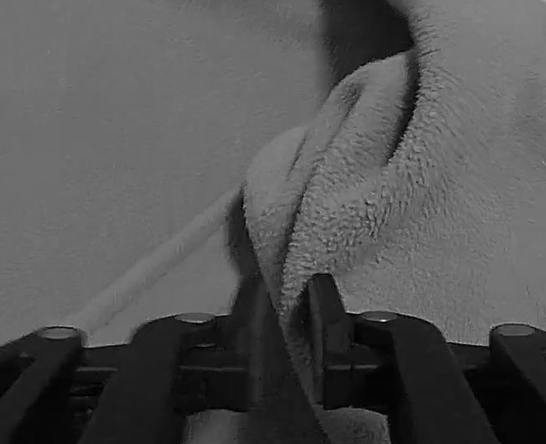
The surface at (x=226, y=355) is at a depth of 106 millimetres.
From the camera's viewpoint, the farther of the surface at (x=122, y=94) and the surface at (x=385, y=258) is the surface at (x=122, y=94).
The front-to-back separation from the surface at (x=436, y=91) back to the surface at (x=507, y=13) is 28 millimetres.
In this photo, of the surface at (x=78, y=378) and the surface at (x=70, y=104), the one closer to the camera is the surface at (x=78, y=378).
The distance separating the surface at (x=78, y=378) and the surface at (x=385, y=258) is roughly 96 millimetres.
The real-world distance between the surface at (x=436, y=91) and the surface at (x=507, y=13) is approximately 58 millimetres.
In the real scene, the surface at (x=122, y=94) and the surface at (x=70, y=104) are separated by 20 millimetres, point to point.
